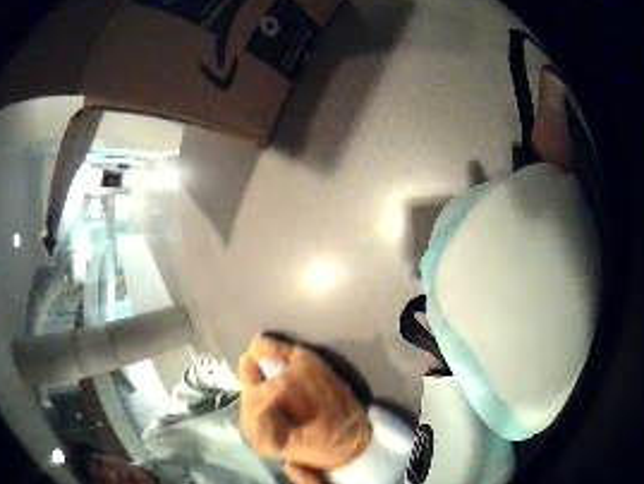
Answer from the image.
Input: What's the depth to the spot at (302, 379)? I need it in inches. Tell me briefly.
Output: From the lens, the spot at (302, 379) is about 4.5in away.
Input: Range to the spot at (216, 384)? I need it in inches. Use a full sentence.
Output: The image puts the spot at (216, 384) at a depth of 15.6in.
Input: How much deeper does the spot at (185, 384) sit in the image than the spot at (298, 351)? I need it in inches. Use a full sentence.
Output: The front-to-back separation from the spot at (298, 351) back to the spot at (185, 384) is 9.1in.
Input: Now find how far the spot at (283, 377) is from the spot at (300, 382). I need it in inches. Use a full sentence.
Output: The actual distance between the spot at (300, 382) and the spot at (283, 377) is close to 0.5in.
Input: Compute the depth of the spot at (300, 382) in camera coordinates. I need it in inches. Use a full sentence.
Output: The distance between the lens and the spot at (300, 382) is 4.4in.
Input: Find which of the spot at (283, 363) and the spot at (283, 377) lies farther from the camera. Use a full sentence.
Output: Of the spot at (283, 363) and the spot at (283, 377), the one with the larger depth is the spot at (283, 363).
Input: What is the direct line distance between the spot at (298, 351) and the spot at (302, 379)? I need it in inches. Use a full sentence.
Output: The distance from the spot at (298, 351) to the spot at (302, 379) is 1.1in.
